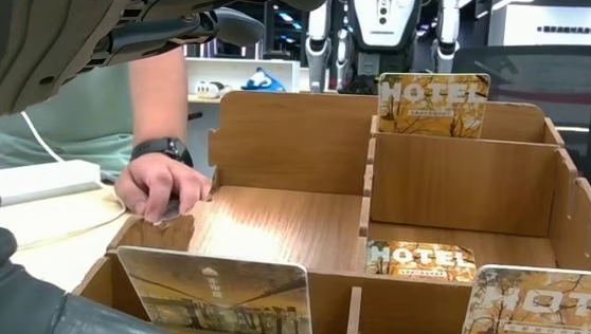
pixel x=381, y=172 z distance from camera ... 9.4 inches
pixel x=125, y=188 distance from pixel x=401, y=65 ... 63.0 inches
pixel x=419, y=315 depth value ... 6.1 inches
